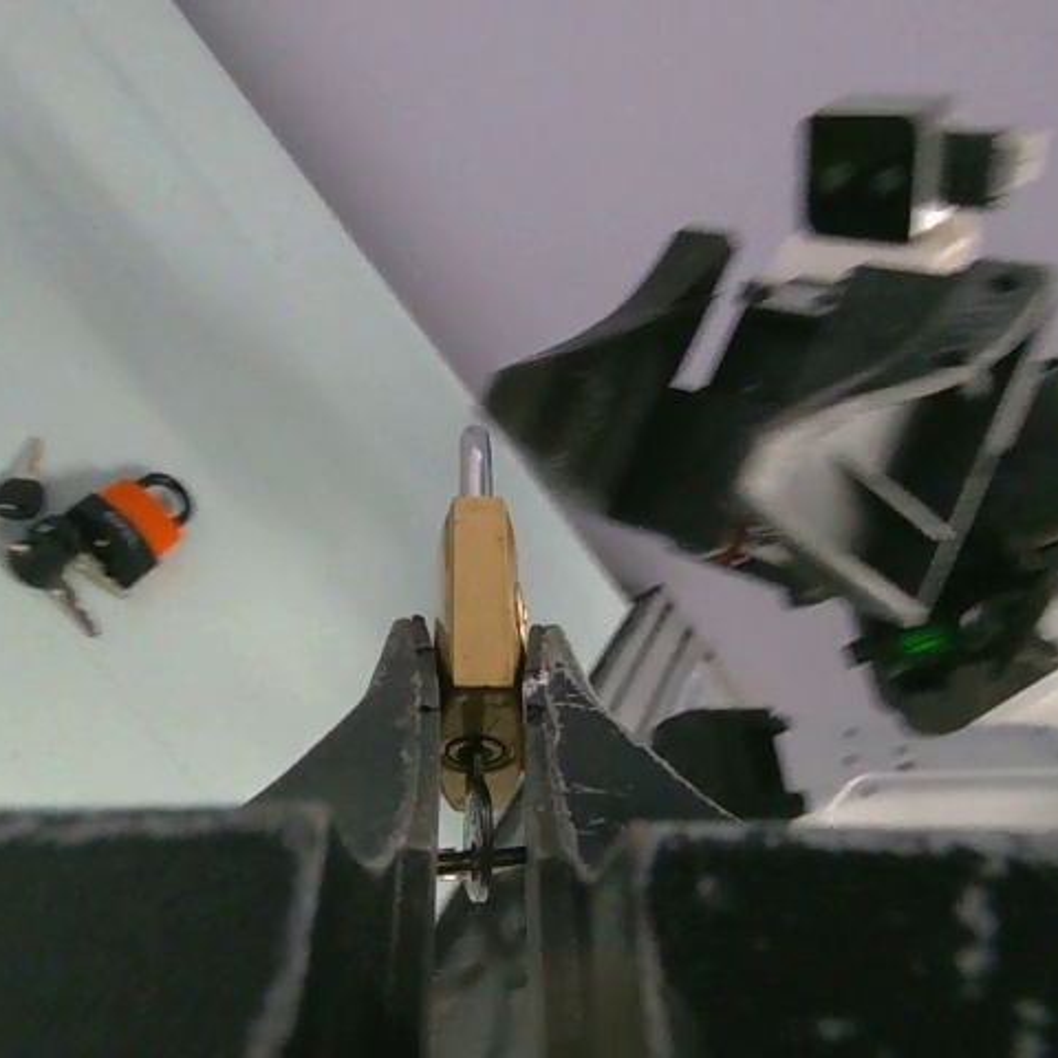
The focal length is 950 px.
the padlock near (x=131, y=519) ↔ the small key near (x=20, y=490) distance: 5 cm.
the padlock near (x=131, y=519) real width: 4 cm.
